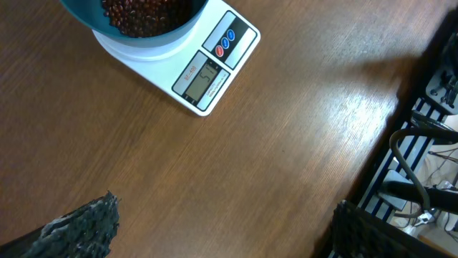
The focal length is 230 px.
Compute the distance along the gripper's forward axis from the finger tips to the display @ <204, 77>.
251 mm.
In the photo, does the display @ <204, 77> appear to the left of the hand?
Yep.
